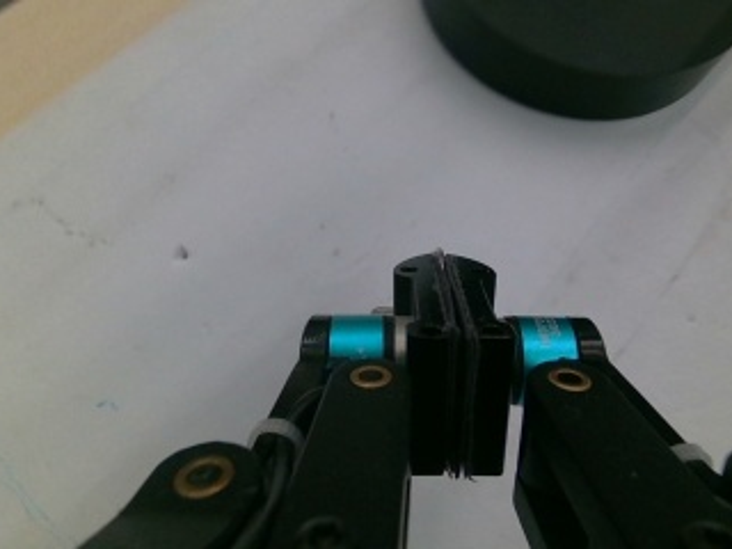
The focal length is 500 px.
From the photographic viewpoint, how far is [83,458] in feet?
0.563

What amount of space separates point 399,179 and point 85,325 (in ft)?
0.431

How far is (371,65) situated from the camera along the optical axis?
22.4cm

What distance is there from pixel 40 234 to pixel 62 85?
0.090m

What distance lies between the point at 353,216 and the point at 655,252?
0.405 ft

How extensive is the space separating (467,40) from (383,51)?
41 mm

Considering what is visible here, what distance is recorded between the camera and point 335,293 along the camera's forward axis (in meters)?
0.190

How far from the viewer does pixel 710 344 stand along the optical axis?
0.183 m

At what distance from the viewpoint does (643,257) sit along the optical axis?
0.195 meters

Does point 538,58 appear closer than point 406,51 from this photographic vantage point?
Yes

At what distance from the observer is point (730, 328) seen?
0.185 meters

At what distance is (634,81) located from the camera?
0.624 ft

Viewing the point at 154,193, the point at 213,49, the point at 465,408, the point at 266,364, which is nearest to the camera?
the point at 465,408

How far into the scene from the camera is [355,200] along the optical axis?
0.203 m

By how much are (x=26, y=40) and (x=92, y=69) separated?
0.130ft

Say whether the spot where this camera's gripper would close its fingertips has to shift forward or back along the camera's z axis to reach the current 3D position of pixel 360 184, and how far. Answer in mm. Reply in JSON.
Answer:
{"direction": "forward", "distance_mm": 92}

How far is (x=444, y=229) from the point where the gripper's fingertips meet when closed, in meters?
0.091

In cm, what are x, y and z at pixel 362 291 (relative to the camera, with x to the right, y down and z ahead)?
(-0.1, 0.7, 19.0)

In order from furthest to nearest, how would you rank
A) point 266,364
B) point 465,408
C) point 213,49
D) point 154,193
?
point 213,49, point 154,193, point 266,364, point 465,408

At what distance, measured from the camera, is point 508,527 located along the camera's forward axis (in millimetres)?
164

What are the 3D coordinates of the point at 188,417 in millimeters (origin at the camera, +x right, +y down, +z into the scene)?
(-62, 50, 176)

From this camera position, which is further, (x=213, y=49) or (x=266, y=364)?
(x=213, y=49)

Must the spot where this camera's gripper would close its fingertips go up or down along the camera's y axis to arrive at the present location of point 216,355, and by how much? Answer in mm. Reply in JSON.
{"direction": "down", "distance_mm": 22}

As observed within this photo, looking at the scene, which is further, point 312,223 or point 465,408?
point 312,223

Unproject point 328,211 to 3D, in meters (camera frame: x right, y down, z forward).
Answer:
(-0.015, -0.025, 0.201)

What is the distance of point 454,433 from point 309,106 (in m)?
0.172

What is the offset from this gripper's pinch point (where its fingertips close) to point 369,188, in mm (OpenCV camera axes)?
(-14, -43, 92)
